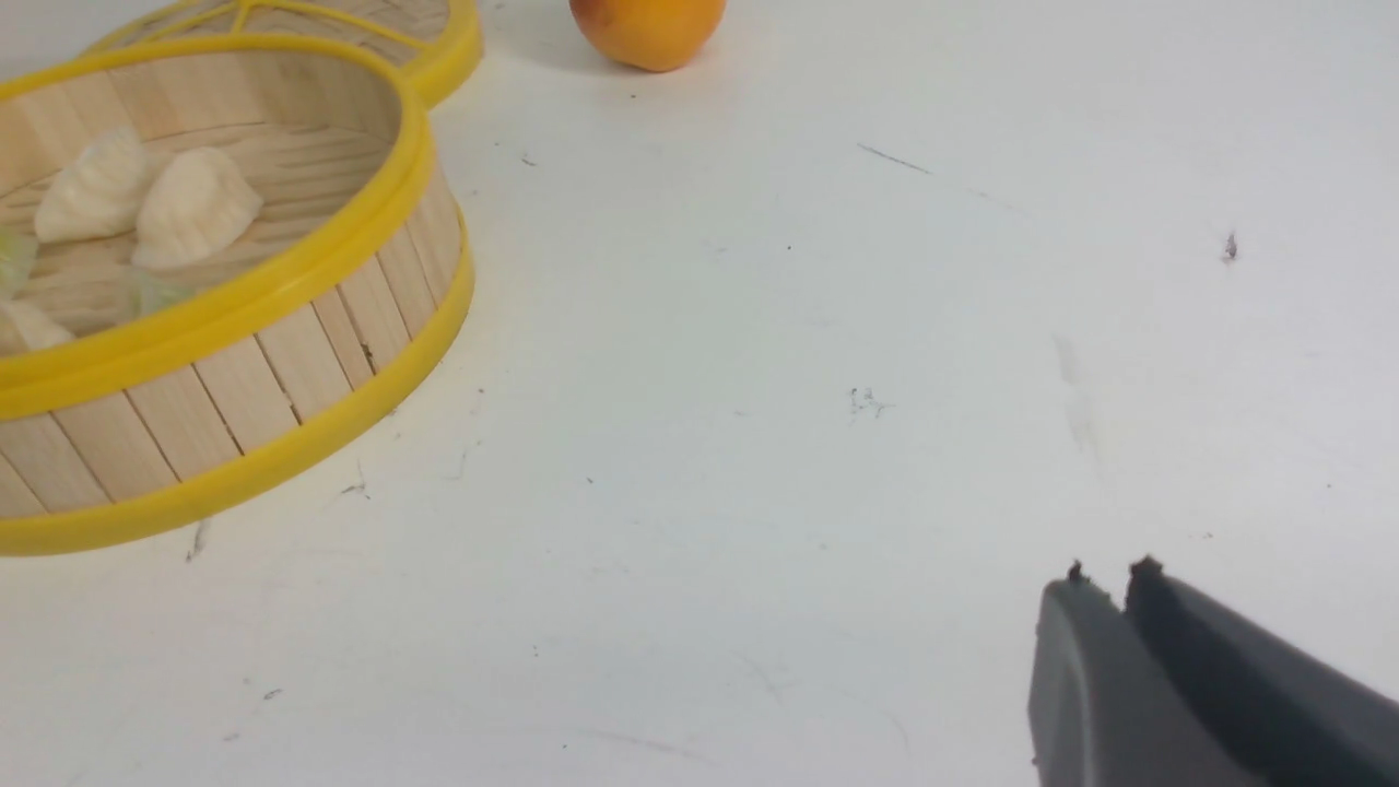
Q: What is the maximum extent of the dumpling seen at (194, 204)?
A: Along its longest axis, the dumpling seen at (194, 204) measures 51 mm.
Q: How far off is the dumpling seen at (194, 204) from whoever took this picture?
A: Looking through the camera, the dumpling seen at (194, 204) is about 357 mm away.
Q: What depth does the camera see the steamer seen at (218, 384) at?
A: The steamer seen at (218, 384) sits 285 mm from the camera.
